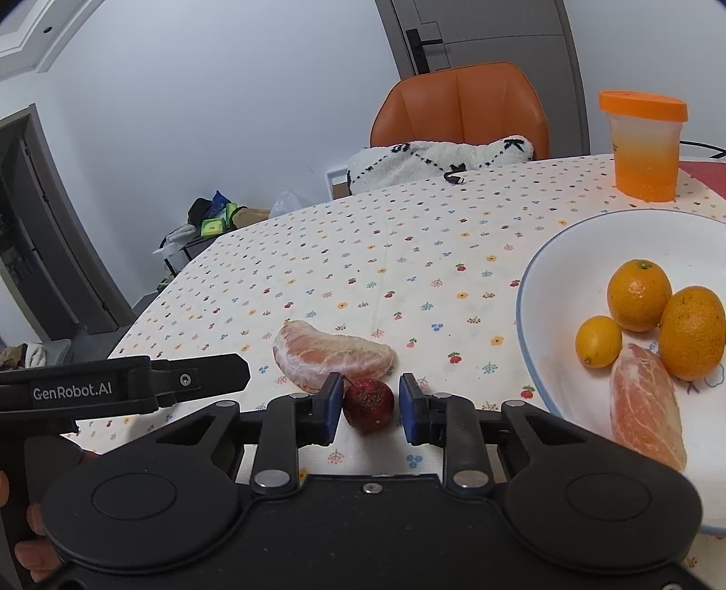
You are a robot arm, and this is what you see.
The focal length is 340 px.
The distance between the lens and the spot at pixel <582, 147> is 1.360 m.
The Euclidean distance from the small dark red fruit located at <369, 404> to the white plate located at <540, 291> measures 0.099 m.
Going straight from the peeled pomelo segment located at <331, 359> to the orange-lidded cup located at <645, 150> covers 0.336 m.
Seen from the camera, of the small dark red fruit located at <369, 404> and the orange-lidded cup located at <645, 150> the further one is the orange-lidded cup.
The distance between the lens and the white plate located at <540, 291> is 0.152 m.
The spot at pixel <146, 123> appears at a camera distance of 1.508 m.
